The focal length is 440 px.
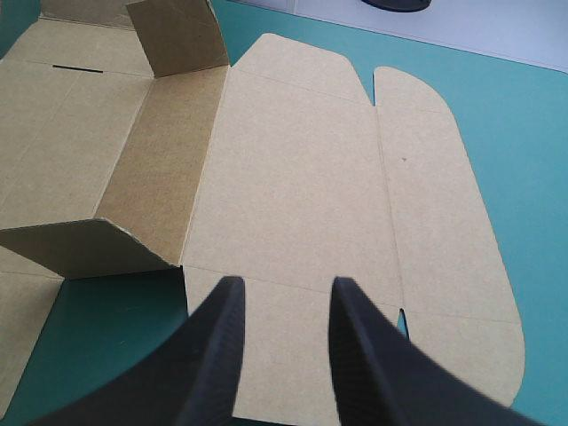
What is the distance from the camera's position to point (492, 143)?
0.520 m

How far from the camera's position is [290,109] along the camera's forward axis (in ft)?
1.723

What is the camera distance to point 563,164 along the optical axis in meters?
0.507

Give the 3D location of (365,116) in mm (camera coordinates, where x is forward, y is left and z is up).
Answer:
(530, -99, 92)

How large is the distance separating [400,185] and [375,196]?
0.035m

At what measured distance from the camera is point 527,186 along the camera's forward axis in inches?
18.75

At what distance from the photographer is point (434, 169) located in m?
0.481

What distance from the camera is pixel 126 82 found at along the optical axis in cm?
51.1

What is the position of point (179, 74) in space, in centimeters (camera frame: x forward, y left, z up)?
(51.8, 12.2, 13.8)

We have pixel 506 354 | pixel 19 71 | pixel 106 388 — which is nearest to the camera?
pixel 106 388

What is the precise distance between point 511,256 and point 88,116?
0.445 m

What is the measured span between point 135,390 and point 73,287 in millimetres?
314

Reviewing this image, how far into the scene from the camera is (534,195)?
1.535ft

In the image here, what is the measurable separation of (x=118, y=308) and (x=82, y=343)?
33mm

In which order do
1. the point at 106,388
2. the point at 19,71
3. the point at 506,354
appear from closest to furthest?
the point at 106,388 < the point at 506,354 < the point at 19,71

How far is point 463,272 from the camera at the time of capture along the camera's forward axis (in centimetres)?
39.3

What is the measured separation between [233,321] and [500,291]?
35.4cm

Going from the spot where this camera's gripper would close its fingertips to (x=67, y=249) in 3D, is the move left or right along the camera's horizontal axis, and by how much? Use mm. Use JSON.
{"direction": "left", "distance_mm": 147}

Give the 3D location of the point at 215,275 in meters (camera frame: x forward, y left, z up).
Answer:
(0.363, 0.056, -0.069)

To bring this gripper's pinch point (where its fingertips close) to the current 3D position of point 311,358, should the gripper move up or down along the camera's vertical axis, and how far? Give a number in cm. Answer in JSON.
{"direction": "down", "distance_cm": 9.1}

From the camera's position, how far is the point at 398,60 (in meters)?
0.623

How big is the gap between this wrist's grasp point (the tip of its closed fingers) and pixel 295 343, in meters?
0.226

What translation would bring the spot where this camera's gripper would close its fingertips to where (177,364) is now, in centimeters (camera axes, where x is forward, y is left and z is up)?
(-4.6, 2.0, 0.2)

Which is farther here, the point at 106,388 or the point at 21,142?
the point at 21,142

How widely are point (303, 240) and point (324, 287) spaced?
0.167ft

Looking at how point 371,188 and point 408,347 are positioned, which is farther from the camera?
point 371,188
